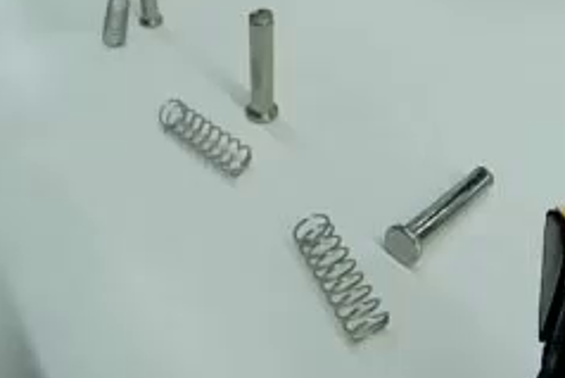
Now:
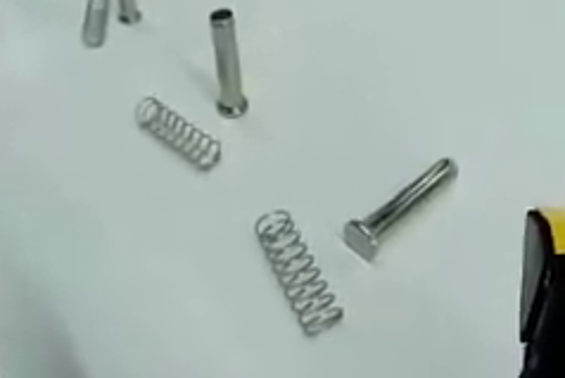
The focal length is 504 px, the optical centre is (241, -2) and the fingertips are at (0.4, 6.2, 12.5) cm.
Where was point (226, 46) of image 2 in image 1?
[263, 48]
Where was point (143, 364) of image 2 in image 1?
[172, 372]
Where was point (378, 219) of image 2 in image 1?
[420, 225]
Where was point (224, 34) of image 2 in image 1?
[262, 35]
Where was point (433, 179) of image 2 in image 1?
[473, 188]
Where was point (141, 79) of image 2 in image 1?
[164, 82]
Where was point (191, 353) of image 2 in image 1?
[225, 360]
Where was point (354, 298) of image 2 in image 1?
[396, 304]
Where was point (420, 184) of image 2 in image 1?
[455, 191]
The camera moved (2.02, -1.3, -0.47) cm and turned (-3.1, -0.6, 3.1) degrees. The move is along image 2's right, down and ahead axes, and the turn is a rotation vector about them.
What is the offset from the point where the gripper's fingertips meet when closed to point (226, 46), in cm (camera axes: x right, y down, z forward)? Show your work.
Same point in image 1: (263, 48)
Lens distortion: small
Without the rotation = (263, 48) rotated by (3.1, 0.6, -3.1) degrees = (270, 19)
Disparity in x = 270 − 226 = 44 px
Pixels from centre = 270 − 241 = 29 px
Depth = (focal length × move right − pixels from centre × move ahead) ÷ disparity = (504 × 2.02 − 29 × (-0.47)) ÷ 44 = (1018.08 − (-13.63)) ÷ 44 = 1031.71 ÷ 44 = 23.4 cm
Right of the camera = (x − centre x) × depth ÷ focal length = (226 − 241) × 23.4 ÷ 504 = -0.7 cm
Down from the camera = (y − centre y) × depth ÷ focal length = (46 − (-2)) × 23.4 ÷ 504 = 2.2 cm
From the fingertips = (right, down, depth) − fingertips = (-0.7, 2.2, 23.4) − (0.4, 6.2, 12.5) = (-1.1, -4.0, 10.9) cm
Between the fingers? no
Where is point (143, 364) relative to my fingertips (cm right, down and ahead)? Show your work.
Same point in image 1: (172, 372)
Lens distortion: too large to triangulate
Depth ≈ 13.8 cm
Right of the camera ≈ -3.4 cm
Down from the camera ≈ 12.7 cm
From the fingertips = (right, down, depth) − fingertips = (-3.4, 12.7, 13.8) − (0.4, 6.2, 12.5) = (-3.8, 6.5, 1.3) cm
Between the fingers? no
